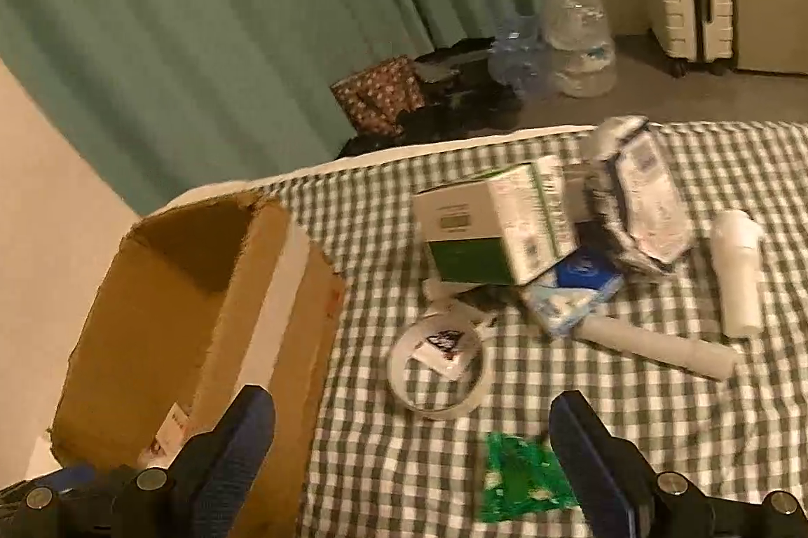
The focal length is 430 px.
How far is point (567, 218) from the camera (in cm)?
30.9
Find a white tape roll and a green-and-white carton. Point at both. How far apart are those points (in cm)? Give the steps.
White tape roll: at (431, 324), depth ≈ 36.2 cm
Green-and-white carton: at (501, 226), depth ≈ 27.2 cm
Difference across the image ≈ 8.5 cm
Depth difference = 36.2 - 27.2 = 9.0 cm
Total distance = √(difference across the image² + depth difference²) = √(8.5² + 9.0²) = 12.4 cm
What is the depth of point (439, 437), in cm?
31.1
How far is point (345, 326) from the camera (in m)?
0.402
